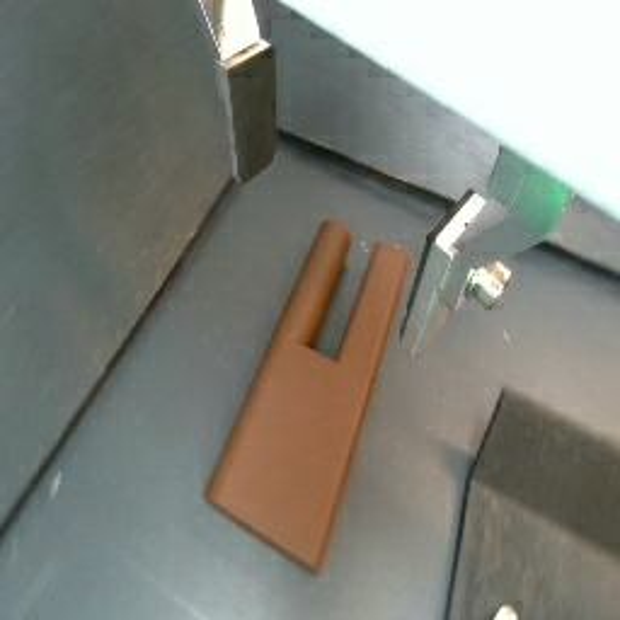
Tell me which of the point at 349,30 and the point at 78,536 is more distant from the lens.
Answer: point at 78,536
Give the depth of the point at 296,432 relative to the camera. Use m. No need to be exact. Leave out the unit.
Answer: 0.19
How far is the point at 594,475 from where the picture was taken (m)? No need to be exact. Leave out the unit.
Answer: 0.18
Report the point-to-point distance between the point at 35,173 and the point at 78,536. Use m. No need to be exact. Leave out the unit.
Answer: 0.14
Which has the lower depth value, the point at 35,173 or the point at 178,23?
Answer: point at 35,173
how far away is the point at 318,248 from the camera in this shot
Use m. No need to be exact. Leave out the unit.
Answer: 0.24
If you measured straight from the point at 178,23 to the point at 594,475 with a ruler, what would you get (m)? No need to be exact. Leave out the unit.
Answer: 0.32
Please determine how far apart the point at 296,432 and the point at 349,30 are. Use m. No need to be exact. Leave out the unit.
Answer: 0.14
